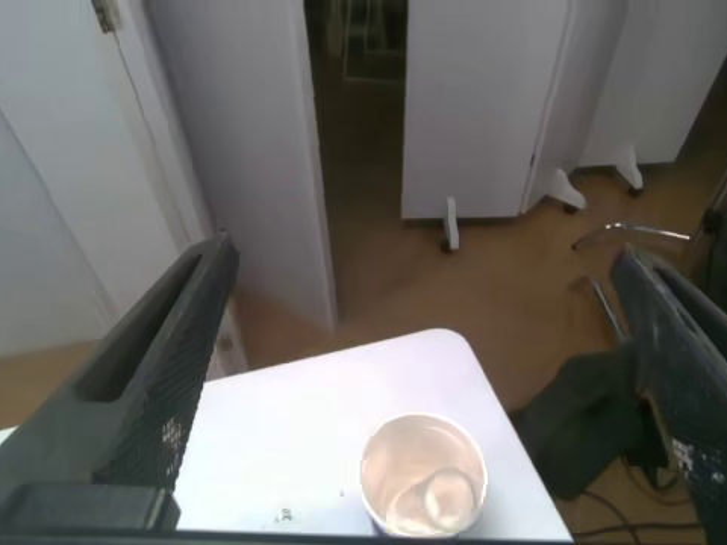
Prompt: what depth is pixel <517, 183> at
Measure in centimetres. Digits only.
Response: 152.0

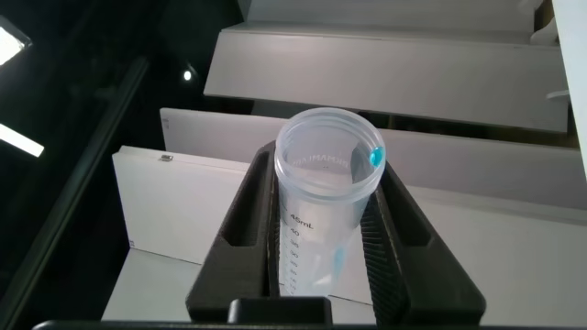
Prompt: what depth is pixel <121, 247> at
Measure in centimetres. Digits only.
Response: 232.7

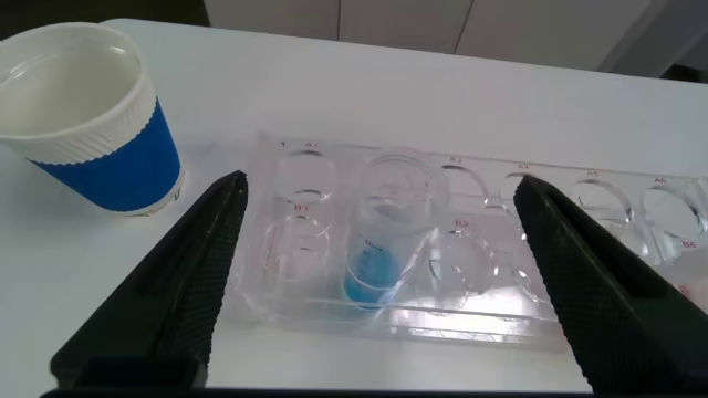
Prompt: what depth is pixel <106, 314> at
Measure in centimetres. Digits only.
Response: 6.8

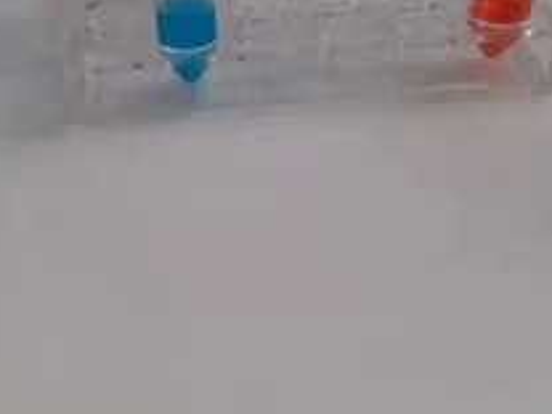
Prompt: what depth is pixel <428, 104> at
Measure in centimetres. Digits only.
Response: 42.0

